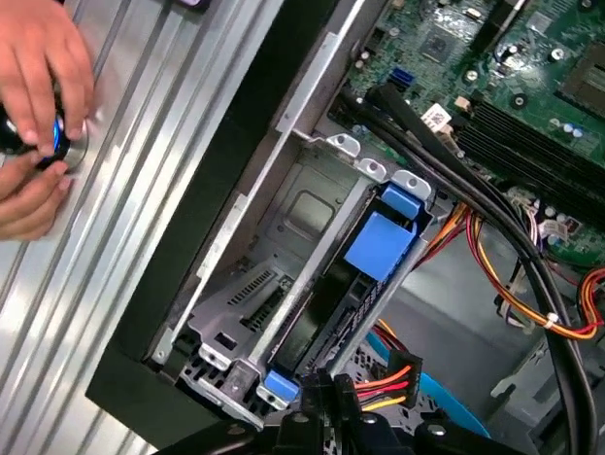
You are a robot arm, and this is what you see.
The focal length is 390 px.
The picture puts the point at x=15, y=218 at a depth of 35.5 cm.
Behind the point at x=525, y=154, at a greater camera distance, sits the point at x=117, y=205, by 9.2 cm.
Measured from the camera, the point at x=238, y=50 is 33.1 cm away.
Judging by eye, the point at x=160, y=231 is 36.7 cm from the camera.
